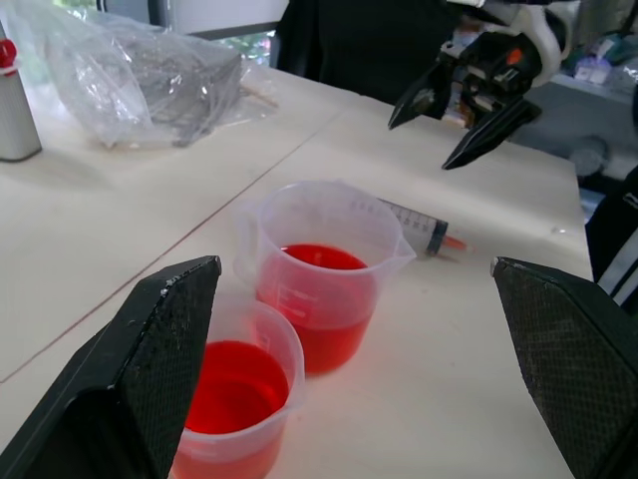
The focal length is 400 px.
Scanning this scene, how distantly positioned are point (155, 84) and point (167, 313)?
17.65 inches

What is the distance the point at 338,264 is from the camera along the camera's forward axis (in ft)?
0.97

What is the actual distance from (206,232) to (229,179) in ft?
0.33

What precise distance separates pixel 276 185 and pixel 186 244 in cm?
14.0

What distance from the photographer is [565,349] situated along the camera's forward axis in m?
0.07

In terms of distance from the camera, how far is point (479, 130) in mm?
303

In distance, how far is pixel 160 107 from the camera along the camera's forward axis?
1.461 feet

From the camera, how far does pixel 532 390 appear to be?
0.272 feet

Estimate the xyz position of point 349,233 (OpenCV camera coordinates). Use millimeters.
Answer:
(21, -8, 293)

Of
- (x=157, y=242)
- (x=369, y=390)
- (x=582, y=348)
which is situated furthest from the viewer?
(x=157, y=242)

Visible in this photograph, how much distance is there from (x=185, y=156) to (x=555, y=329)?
462 mm

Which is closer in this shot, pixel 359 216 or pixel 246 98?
pixel 359 216

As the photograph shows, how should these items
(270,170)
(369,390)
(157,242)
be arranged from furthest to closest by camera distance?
(270,170)
(157,242)
(369,390)

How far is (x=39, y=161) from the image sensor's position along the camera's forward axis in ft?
1.38

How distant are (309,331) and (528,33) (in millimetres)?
284

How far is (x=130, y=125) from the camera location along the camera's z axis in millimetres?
406

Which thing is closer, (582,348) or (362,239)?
(582,348)

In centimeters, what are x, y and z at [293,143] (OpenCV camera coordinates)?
(-3.8, -13.7, 53.8)

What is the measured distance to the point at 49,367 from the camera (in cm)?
24.5

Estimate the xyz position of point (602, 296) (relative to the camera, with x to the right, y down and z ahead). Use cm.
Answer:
(5.1, 1.0, 7.1)

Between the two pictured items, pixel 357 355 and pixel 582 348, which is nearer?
pixel 582 348

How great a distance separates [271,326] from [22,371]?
0.537ft

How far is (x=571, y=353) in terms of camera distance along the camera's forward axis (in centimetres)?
7.0
